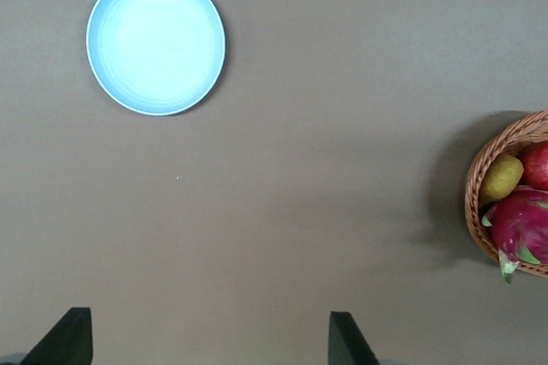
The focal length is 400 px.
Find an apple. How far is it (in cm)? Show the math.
Location: (543, 159)
Endpoints: (541, 142), (541, 189)
Size in the image = 189 - 142 = 47 px
Actual size ≈ 6.6 cm
Depth = focal length * actual size / size in the image = 400 * 6.6 / 47 = 56.2 cm
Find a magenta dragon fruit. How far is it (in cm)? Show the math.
Location: (527, 222)
Endpoints: (517, 187), (536, 265)
Size in the image = sqrt((536 - 517)^2 + (265 - 187)^2) = 80 px
Actual size ≈ 11.1 cm
Depth = focal length * actual size / size in the image = 400 * 11.1 / 80 = 55.5 cm
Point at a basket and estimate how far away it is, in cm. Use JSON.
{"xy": [546, 125], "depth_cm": 57.4}
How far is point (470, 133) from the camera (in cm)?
61.9
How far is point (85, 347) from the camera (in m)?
0.146
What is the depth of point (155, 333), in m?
0.704
